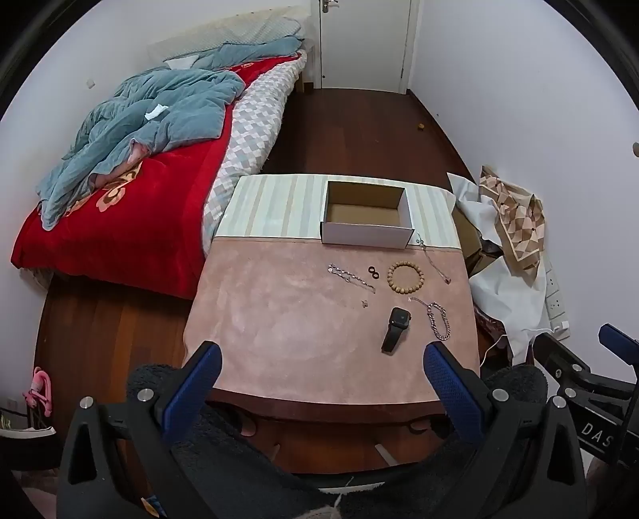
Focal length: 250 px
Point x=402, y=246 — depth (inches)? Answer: Around 19.4 inches.
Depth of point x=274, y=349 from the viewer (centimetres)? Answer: Roughly 40.5 centimetres.
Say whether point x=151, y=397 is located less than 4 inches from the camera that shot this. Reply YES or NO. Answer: YES
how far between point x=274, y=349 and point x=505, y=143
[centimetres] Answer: I'd say 128.1 centimetres.
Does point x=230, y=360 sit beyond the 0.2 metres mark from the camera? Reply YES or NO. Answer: YES
